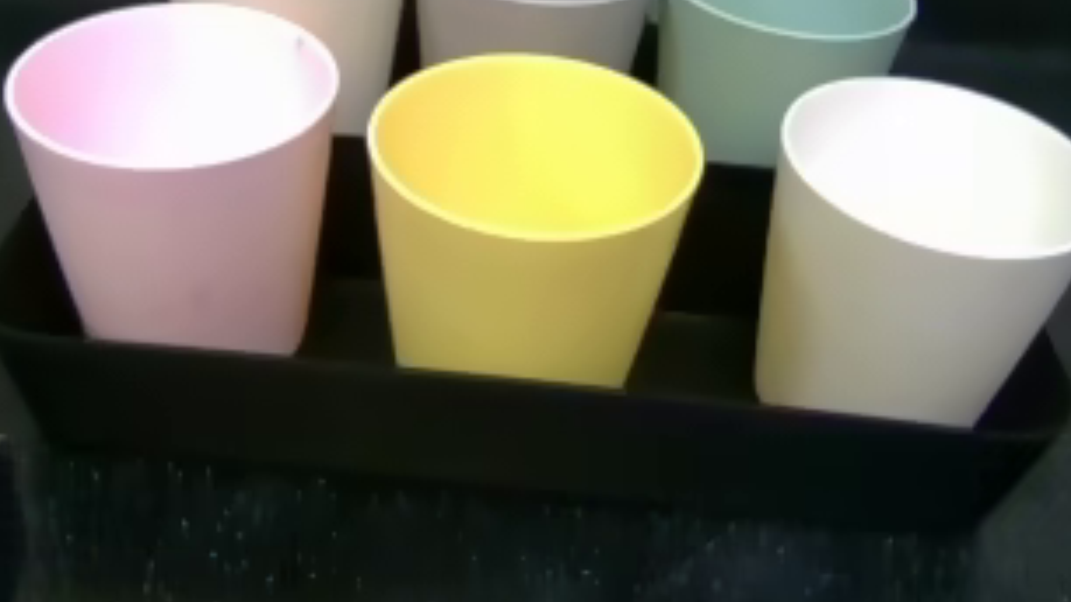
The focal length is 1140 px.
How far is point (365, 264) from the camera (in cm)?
34.2
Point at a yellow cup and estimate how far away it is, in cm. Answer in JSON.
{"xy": [537, 155], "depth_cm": 29.8}
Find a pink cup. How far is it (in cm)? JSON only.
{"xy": [169, 96], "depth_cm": 29.6}
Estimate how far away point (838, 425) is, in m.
0.26
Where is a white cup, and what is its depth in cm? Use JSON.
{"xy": [939, 201], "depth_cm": 28.9}
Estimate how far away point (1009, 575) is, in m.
0.28
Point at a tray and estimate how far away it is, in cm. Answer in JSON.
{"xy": [677, 442], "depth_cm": 27.0}
